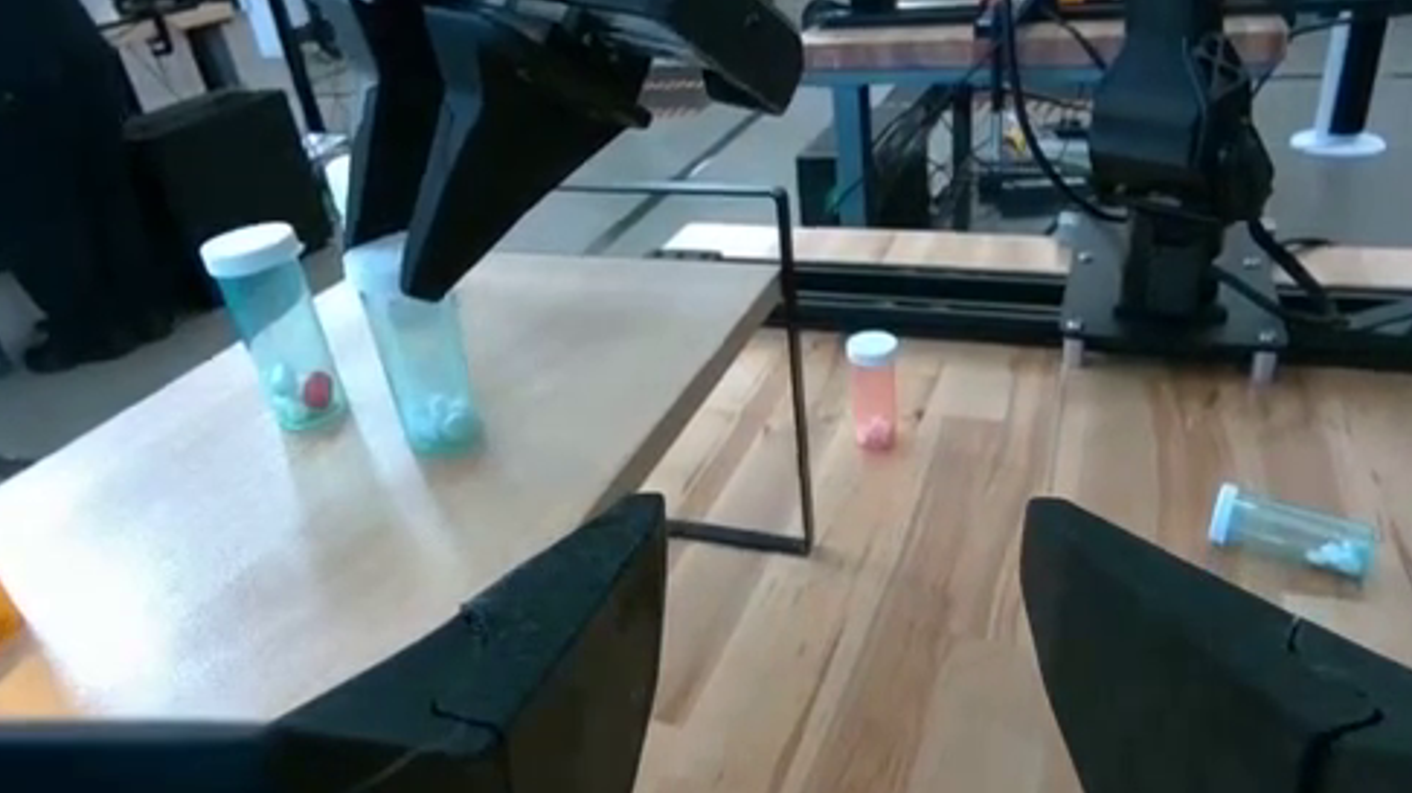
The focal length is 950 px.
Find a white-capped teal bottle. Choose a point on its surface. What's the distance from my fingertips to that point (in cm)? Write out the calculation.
Where the fingertips would meet: at (863, 544), depth ≈ 11.0 cm
White-capped teal bottle: at (271, 326), depth ≈ 28.6 cm
Forward = object depth − fingertip depth = 28.6 − 11.0 = 17.6 cm
Right of the fingertips ≈ -16.4 cm
Down from the fingertips ≈ -3.5 cm
Straight-line distance = √(forward² + right² + down²) = √(17.6² + (-16.4)² + (-3.5)²) = 24.3 cm
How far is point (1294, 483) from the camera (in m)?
0.451
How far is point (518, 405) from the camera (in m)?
0.301
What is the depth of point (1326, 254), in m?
0.651
